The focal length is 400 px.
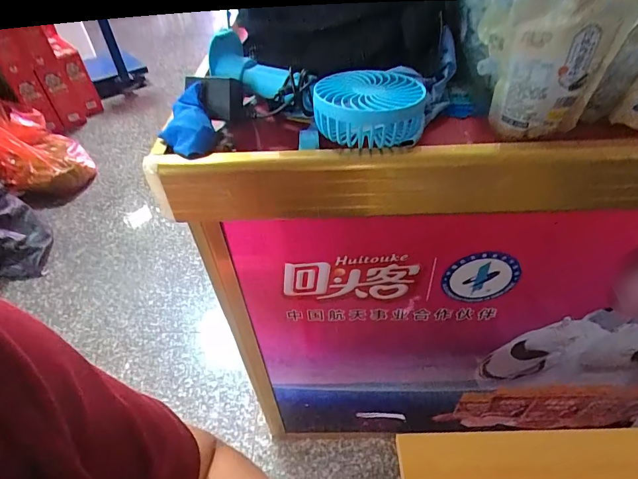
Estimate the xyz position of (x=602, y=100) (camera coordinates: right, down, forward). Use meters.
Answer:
(0.267, -0.131, 0.377)

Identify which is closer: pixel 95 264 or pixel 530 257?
pixel 530 257

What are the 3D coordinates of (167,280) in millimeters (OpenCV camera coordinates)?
(-433, 118, 1141)

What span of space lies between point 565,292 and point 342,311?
10.78 inches

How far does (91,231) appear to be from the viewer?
49.50 inches

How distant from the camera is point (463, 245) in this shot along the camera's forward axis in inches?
17.12

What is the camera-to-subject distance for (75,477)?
18.6 cm

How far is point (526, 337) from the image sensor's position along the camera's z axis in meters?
0.558

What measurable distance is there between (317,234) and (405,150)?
126 millimetres

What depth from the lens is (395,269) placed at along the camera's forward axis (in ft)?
1.546

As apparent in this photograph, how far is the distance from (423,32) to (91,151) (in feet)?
4.775

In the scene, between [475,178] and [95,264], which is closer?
[475,178]

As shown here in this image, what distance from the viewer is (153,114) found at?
1.604 m

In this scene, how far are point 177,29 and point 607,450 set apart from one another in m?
2.597

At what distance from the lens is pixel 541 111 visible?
14.59 inches

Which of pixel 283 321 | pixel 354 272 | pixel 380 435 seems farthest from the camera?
pixel 380 435

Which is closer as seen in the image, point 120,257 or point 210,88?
point 210,88

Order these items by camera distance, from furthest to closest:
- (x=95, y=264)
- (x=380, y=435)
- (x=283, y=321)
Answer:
(x=95, y=264)
(x=380, y=435)
(x=283, y=321)

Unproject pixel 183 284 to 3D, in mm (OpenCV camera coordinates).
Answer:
(-380, 127, 1124)

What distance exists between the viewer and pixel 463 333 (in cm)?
55.9

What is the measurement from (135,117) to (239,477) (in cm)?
165.2

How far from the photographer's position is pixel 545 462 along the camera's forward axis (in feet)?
1.183

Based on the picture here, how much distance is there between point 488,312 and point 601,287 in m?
0.130
